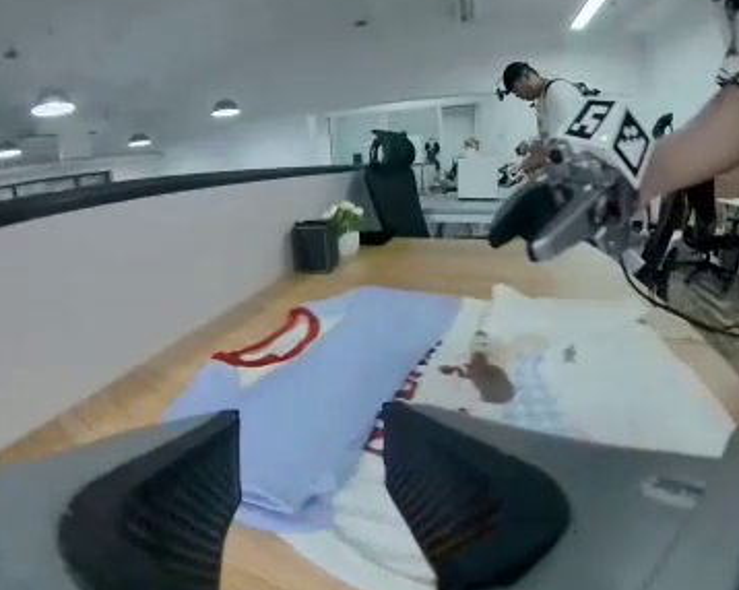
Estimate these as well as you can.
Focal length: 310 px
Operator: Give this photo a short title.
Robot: Grippers Over Clothes on a Desk
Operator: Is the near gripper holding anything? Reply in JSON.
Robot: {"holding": null}
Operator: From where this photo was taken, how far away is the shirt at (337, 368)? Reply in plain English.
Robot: Its depth is about 1.2 feet.
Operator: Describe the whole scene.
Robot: Light blue and cream clothes, one with a red neckline, lie on a wooden desk in a bright office, with a pair of dark gripper jaws in the foreground. Another gripper with black-and-white markers is at the right beside a bare arm. Behind the desk are a white-flowered plant, office chairs and a person in a dark cap.
